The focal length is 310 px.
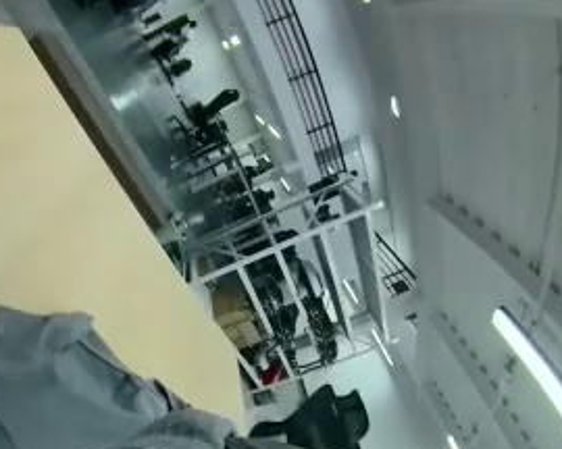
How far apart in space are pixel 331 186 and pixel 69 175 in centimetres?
285.0

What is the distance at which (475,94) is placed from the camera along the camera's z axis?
7.568ft

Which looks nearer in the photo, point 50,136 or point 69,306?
point 69,306

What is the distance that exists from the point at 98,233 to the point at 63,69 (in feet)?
7.23

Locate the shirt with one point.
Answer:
(19, 383)

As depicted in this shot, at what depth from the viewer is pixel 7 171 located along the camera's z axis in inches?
11.48

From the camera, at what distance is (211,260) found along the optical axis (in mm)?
2997

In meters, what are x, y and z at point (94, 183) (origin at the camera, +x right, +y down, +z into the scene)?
(-0.330, -0.085, 0.511)

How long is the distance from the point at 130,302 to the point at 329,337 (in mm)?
3313

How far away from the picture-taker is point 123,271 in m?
0.48

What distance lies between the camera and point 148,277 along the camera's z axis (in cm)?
56.9

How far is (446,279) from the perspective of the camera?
3853mm

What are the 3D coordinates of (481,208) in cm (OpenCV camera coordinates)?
(183.1, -19.4, 278.6)

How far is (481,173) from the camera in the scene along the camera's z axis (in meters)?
2.62

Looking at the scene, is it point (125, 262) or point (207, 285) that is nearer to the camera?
point (125, 262)

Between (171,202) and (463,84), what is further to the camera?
(171,202)

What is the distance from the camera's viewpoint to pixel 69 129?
497 mm

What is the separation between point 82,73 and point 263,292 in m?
2.52
